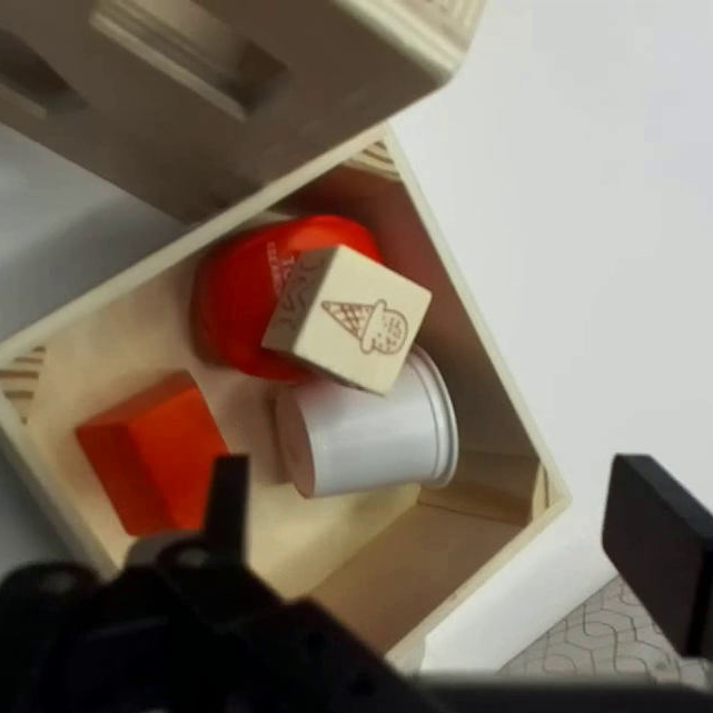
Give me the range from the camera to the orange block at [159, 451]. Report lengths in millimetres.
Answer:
approx. 230 mm
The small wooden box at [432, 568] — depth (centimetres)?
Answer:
approx. 26.8 cm
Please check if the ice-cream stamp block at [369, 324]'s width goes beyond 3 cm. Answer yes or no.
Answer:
yes
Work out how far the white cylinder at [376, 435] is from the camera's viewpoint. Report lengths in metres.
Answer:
approx. 0.250 m
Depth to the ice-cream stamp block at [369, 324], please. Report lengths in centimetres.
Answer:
approx. 22.6 cm
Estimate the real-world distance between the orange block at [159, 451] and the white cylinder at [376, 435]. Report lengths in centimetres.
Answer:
approx. 6.7 cm
